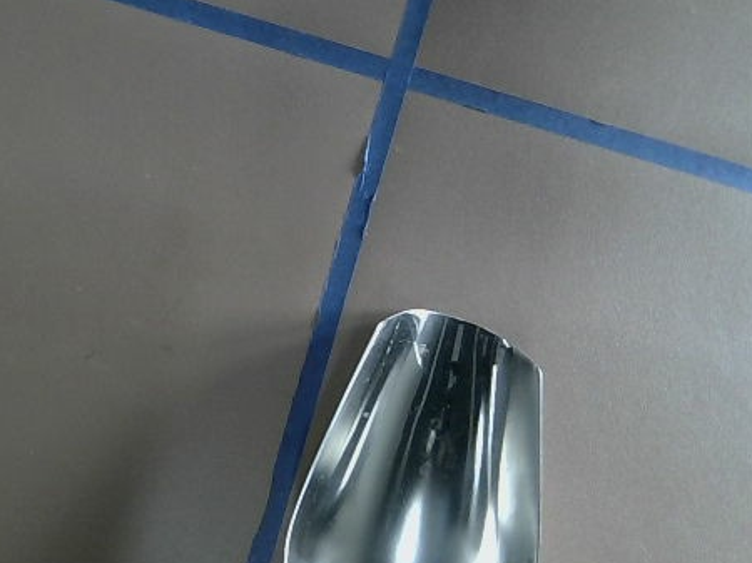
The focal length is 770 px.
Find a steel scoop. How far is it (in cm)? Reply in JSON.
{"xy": [421, 500], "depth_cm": 30.4}
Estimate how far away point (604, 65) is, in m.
0.330
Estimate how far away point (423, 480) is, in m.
0.305
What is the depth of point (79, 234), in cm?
32.2
